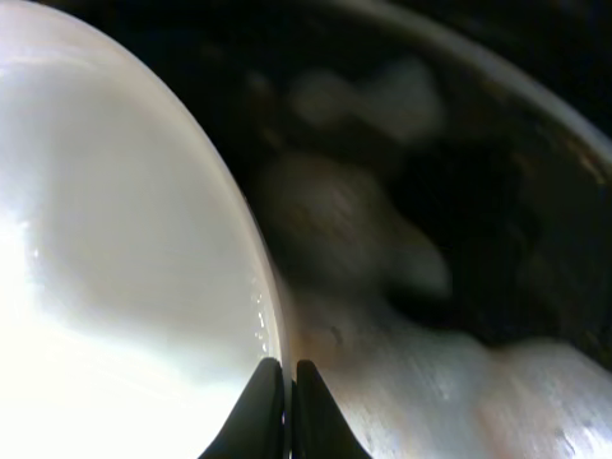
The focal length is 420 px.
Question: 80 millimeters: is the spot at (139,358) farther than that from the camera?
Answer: Yes.

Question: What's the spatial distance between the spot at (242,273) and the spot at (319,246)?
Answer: 21 millimeters.

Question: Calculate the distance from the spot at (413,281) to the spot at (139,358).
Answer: 81 millimeters.

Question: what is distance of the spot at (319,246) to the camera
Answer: 106 millimeters.

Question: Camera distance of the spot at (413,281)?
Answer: 101 millimeters.

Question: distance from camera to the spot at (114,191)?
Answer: 114 millimeters.

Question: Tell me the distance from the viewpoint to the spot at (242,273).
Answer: 108 millimeters.

